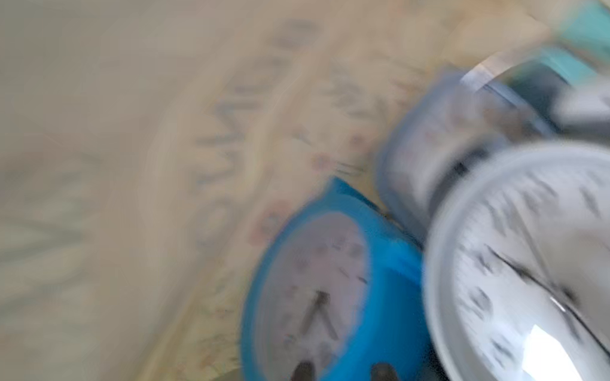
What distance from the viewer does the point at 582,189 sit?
0.126 metres

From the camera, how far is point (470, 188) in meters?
0.148

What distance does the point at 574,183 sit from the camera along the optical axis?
12.8 centimetres

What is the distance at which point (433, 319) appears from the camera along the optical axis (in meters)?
0.155

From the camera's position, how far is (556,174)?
131 millimetres

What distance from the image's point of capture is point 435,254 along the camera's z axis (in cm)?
15.6
